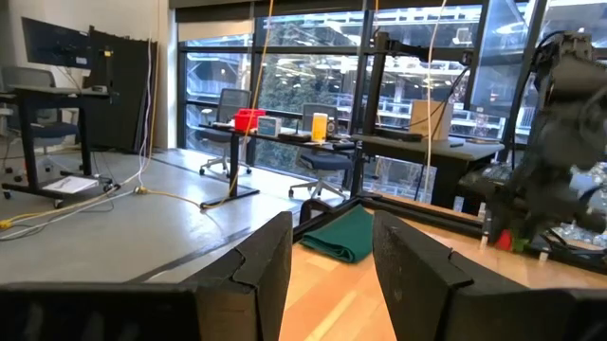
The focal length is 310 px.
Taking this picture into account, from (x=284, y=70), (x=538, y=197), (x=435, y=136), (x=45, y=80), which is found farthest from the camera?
(x=284, y=70)

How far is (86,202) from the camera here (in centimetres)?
242.6

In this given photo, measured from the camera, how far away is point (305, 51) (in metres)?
3.296

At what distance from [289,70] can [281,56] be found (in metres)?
0.193

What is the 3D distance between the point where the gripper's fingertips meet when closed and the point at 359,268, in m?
0.438

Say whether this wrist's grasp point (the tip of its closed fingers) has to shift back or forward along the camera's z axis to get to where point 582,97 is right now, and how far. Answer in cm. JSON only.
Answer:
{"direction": "forward", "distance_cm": 29.0}

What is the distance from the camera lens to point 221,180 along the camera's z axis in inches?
127.86

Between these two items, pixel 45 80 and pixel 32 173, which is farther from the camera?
pixel 45 80

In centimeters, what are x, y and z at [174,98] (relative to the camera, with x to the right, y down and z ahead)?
(-174.1, -99.2, 405.8)

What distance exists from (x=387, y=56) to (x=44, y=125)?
2719mm

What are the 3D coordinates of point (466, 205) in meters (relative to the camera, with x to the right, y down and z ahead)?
(0.516, 0.101, 0.985)

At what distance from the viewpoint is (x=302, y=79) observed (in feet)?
11.038

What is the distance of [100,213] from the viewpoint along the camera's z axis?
225.8cm

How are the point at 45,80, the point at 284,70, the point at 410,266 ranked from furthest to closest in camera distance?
the point at 284,70 > the point at 45,80 > the point at 410,266

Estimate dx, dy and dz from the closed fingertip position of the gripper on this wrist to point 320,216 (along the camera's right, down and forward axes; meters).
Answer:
(0.021, 0.076, 0.574)

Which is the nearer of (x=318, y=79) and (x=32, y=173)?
(x=32, y=173)

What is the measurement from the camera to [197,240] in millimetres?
2030

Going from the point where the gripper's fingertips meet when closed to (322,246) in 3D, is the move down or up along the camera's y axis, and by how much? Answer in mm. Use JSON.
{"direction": "down", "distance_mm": 113}

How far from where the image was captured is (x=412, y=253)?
74mm

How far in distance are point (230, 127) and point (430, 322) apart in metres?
2.471

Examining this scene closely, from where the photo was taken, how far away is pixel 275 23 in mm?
3385

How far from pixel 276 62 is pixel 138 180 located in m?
1.926

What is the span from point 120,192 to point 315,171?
68.32 inches

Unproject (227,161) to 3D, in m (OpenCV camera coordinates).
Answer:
(-0.896, -0.138, 3.483)

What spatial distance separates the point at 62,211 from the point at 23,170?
2.221 feet

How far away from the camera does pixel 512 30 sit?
4.201ft

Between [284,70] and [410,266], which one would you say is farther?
[284,70]
